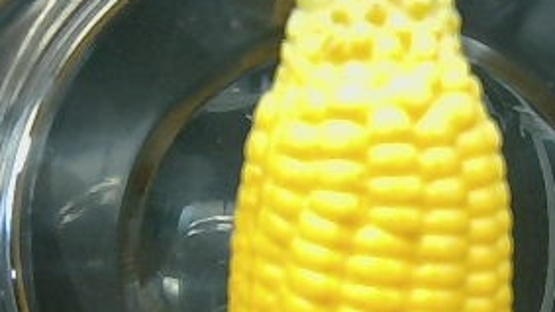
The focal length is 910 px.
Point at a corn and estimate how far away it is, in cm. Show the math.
Location: (371, 265)
Endpoints: (234, 246), (510, 246)
Size in pixels = 510 - 234 = 276 px
Actual size ~ 4.0 cm
Depth = focal length * actual size / size in pixels = 910 * 4.0 / 276 = 13.2 cm
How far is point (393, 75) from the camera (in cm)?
12.1
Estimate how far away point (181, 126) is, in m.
0.245
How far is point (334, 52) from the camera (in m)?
0.123
